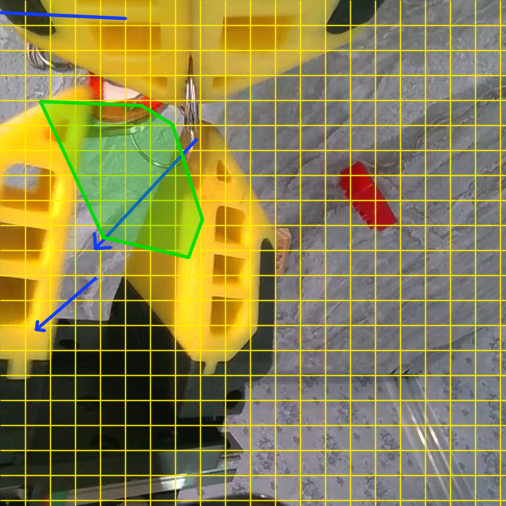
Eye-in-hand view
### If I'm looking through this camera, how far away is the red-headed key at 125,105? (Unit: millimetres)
It's 97 mm away.

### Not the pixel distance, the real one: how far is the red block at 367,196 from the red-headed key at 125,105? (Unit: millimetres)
Somewhere around 313 mm.

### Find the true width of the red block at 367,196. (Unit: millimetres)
Roughly 26 mm.

